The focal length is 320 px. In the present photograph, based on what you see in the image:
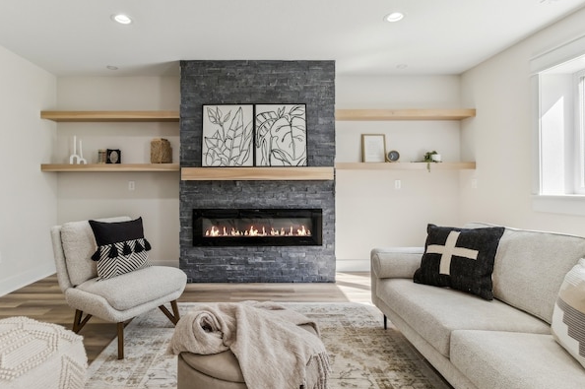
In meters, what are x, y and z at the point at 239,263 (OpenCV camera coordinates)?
(-0.62, 0.81, 3.71)

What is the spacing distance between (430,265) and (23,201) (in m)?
4.21

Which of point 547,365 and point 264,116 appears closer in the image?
point 547,365

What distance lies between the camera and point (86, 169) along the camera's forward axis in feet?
12.5

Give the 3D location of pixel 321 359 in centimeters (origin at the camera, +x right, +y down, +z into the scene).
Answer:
(12, 70, 134)

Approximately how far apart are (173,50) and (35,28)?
1.17 metres

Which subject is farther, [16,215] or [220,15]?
[16,215]

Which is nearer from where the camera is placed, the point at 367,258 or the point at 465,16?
the point at 465,16

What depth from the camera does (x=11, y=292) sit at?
10.7ft

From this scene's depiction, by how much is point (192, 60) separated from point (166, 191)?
1643 millimetres

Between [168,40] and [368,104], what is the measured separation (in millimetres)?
2459

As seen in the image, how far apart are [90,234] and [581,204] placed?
378cm

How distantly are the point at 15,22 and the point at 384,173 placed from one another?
13.3 ft

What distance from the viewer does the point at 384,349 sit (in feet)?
7.03

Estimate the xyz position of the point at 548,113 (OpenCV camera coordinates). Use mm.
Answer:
(2305, -726, 2913)

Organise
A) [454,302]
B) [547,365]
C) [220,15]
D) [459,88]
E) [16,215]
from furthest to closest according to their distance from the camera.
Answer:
[459,88] → [16,215] → [220,15] → [454,302] → [547,365]

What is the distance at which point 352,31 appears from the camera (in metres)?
3.00

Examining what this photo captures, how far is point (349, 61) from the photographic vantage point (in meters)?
3.71

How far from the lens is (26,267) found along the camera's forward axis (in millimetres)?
3574

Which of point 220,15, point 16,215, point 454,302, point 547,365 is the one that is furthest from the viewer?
point 16,215

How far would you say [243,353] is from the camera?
1.23m

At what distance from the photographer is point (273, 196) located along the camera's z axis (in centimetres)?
375

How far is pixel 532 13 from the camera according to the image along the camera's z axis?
105 inches
